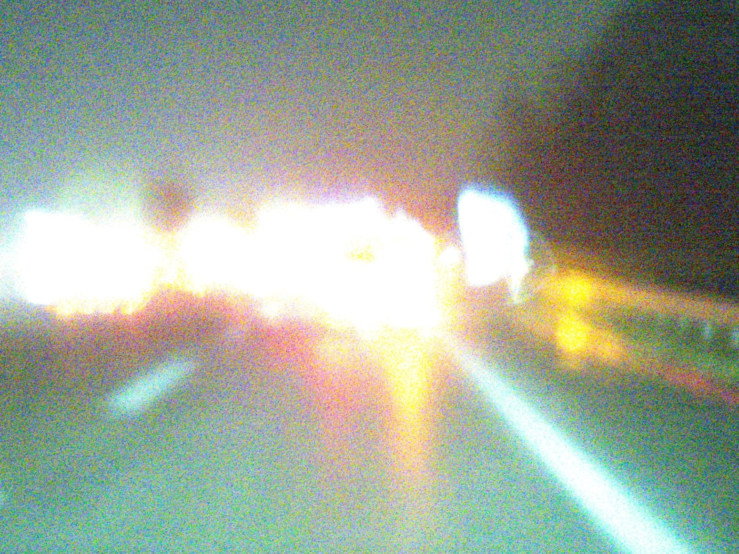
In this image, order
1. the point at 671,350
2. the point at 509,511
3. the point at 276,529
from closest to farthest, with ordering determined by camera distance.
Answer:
the point at 276,529, the point at 509,511, the point at 671,350

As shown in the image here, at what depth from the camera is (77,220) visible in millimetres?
49922

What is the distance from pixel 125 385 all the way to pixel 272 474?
7.14m

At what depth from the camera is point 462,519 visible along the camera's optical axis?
9145 mm

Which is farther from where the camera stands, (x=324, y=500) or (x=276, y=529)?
(x=324, y=500)

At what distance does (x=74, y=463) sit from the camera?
1154 cm

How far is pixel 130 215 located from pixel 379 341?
2439 centimetres

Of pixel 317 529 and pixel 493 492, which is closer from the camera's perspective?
pixel 317 529

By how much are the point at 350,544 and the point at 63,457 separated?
3904 millimetres

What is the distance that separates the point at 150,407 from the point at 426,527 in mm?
7140

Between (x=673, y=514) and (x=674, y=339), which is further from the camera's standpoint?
(x=674, y=339)

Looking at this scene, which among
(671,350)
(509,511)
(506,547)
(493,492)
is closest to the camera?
(506,547)

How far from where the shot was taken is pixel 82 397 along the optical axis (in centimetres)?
1661

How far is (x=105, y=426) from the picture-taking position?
14095 mm

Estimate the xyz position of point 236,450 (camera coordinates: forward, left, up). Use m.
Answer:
(12.43, 1.01, -1.31)

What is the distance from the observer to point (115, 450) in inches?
482

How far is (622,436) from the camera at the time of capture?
13.4 m

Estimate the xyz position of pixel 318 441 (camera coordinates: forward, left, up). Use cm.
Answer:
(1249, 39, -125)

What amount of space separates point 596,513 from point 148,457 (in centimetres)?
375

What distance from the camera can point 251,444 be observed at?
12.6 m

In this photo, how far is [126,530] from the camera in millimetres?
8783

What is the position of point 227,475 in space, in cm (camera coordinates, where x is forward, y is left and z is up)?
(1113, 97, -134)

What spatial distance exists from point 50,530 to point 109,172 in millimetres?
41816
